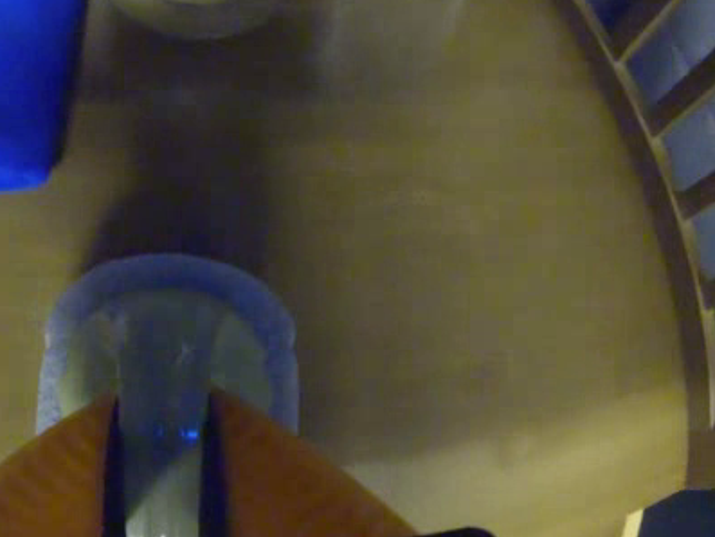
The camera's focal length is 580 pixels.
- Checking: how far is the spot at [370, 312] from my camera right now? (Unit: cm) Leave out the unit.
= 21.3
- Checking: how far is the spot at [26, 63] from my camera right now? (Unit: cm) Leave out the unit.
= 18.6
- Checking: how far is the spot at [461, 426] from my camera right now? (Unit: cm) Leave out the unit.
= 21.1
